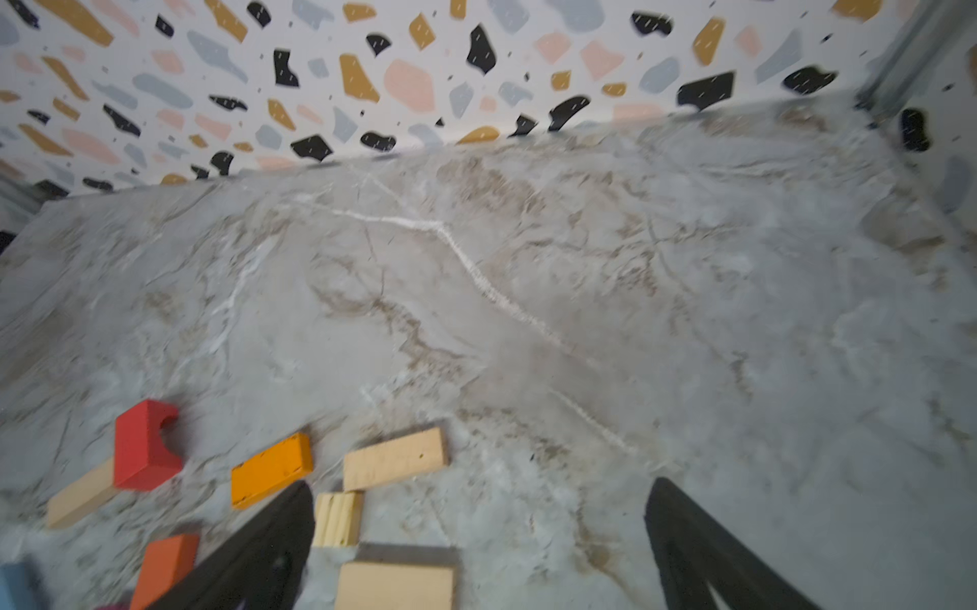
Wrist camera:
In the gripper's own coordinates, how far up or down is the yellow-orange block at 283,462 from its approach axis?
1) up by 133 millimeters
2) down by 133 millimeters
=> 2
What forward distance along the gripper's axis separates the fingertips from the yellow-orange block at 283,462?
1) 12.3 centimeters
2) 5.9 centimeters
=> 1
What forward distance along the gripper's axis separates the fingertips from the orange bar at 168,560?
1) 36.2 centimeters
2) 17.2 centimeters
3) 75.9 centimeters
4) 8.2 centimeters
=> 4
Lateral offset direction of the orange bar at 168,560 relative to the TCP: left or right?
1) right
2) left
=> 2
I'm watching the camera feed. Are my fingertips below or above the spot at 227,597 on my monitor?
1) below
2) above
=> 2
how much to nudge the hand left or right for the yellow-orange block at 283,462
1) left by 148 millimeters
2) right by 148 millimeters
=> 1
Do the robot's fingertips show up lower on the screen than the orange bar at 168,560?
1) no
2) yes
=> 1
